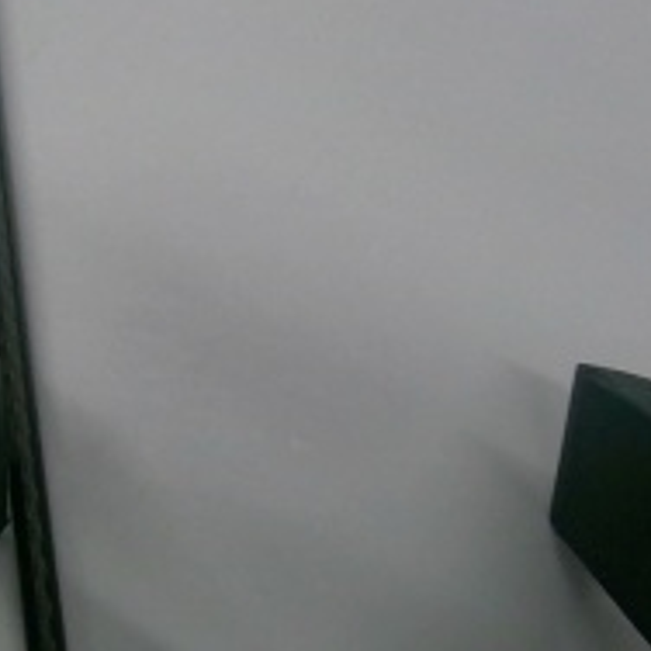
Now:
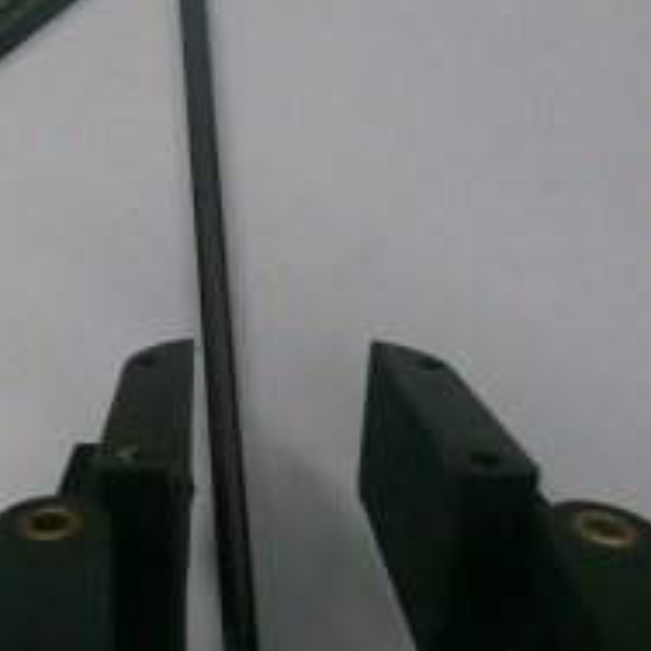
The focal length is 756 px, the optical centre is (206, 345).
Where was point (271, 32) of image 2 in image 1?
out of view
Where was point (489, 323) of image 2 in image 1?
[245, 63]
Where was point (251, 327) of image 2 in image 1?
[21, 88]
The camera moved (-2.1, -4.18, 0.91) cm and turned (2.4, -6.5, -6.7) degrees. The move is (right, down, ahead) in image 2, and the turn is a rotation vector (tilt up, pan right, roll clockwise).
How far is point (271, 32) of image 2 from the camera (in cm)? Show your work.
In image 1: out of view, so can't triangulate
Depth by eye ≈ 17.0 cm
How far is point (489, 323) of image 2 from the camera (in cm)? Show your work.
In image 1: (245, 63)
Lens distortion: small
Corrected for the turn = (245, 63) rotated by (-2.4, 6.5, 6.7) degrees = (362, 106)
Parallax in y = 106 - 323 = -217 px
Pixels from centre = 106 - 345 = -239 px
Depth = (focal length · move down - pixels from centre · move ahead) / parallax = (756 · (-4.18) - (-239) · 0.91) / (-217) = (-3160.08 - (-217.49)) / (-217) = -2942.59 / (-217) = 13.6 cm
